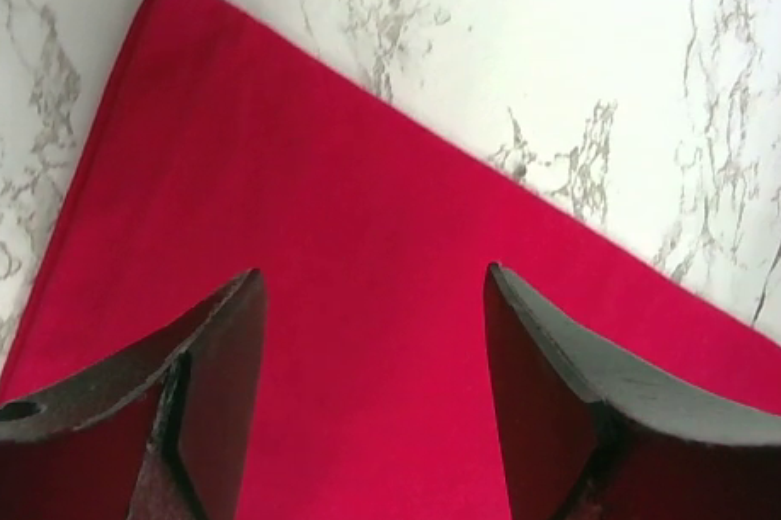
Q: whats the distance to the cloth seen at (370,305) from the gripper fingers
(A) 11.4cm (B) 7.1cm
A: (B)
